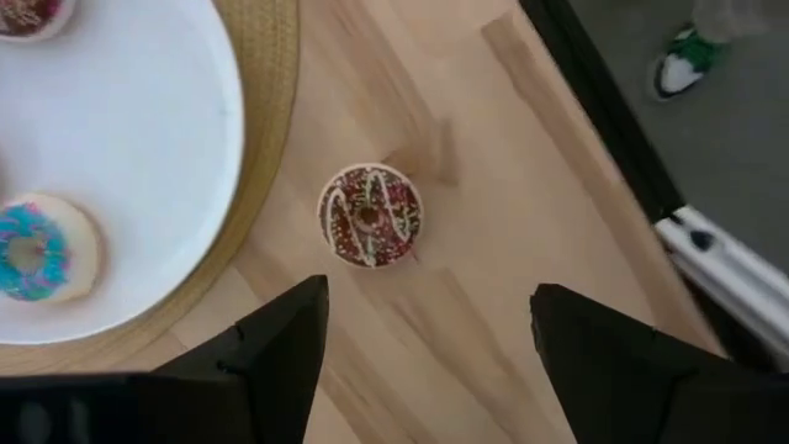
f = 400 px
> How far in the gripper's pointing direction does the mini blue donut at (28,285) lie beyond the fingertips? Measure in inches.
approx. 2.2 in
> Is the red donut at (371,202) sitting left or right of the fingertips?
left
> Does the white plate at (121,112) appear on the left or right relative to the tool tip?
left
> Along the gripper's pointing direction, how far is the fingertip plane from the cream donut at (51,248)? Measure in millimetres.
approx. 60 mm
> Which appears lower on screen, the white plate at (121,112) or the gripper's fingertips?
the gripper's fingertips
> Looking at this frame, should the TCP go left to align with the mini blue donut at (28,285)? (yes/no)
yes
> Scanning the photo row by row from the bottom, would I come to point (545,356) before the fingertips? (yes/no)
yes
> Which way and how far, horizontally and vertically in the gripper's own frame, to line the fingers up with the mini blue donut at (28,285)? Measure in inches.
left 6.8 in and down 1.1 in
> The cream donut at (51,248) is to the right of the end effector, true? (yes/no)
no
